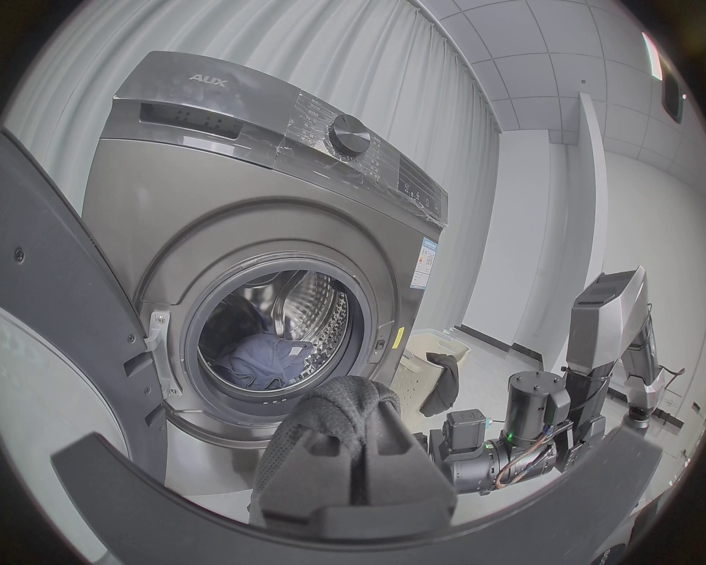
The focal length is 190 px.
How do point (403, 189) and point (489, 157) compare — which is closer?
point (403, 189)

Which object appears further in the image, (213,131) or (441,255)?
(441,255)

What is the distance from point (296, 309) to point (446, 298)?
5.331 feet

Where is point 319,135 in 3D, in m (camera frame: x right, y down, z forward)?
(-0.041, -0.183, 0.201)

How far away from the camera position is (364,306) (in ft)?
1.127

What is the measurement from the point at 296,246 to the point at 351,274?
100 millimetres

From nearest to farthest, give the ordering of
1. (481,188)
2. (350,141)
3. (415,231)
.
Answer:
(350,141), (415,231), (481,188)

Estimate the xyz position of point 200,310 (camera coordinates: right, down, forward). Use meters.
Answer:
(-0.182, 0.035, 0.190)

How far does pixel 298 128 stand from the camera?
0.183 metres

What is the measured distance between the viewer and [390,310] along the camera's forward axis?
0.393 metres

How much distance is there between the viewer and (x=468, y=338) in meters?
2.098

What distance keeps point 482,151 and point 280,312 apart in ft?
8.008

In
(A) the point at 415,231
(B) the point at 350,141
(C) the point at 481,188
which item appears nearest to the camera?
(B) the point at 350,141

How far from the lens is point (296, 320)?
0.608 meters

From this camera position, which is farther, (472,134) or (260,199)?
(472,134)

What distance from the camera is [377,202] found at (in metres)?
0.285

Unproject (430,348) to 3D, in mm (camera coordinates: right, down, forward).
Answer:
(426, 368, 973)

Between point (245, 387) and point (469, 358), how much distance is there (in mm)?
1839

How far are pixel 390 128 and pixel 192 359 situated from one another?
4.083 ft

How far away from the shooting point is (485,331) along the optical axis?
2060mm

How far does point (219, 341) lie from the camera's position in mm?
480

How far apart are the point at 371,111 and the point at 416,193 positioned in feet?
2.801

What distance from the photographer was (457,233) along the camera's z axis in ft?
5.089
